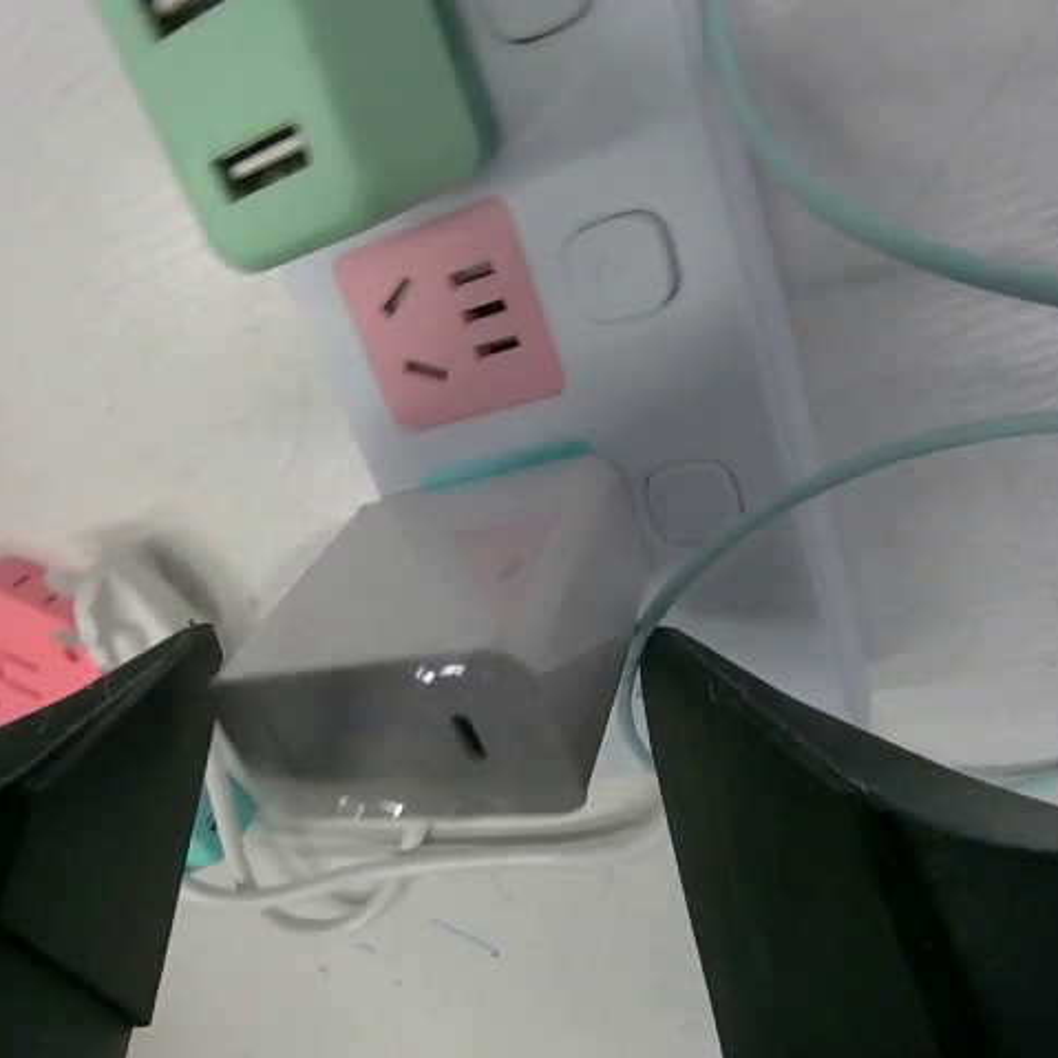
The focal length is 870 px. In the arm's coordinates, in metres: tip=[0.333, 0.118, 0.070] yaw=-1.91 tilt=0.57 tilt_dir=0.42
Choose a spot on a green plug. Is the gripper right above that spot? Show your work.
Green plug: at (310, 120)
Spot straight below the gripper: (429, 648)
Error right in the image ≈ -0.002 m
Error up in the image ≈ 0.082 m
Image right, in the arm's axes = (cos(yaw), sin(yaw)) = (cos(-1.91), sin(-1.91)) = (-0.333, -0.943)
Image up, in the arm's axes = (-sin(yaw), cos(yaw)) = (0.943, -0.333)
Move = error right · image right + error up · image up = -0.002 · (-0.333, -0.943) + 0.082 · (0.943, -0.333) = (0.078, -0.025) m
Goal = tip + move = (0.333, 0.118) + (0.078, -0.025) = (0.411, 0.093) m
Distance to move = √(0.078² + (-0.025)²) = 0.082 m
Lined up (within 0.02 m)? 0.082 ≥ 0.02, so no
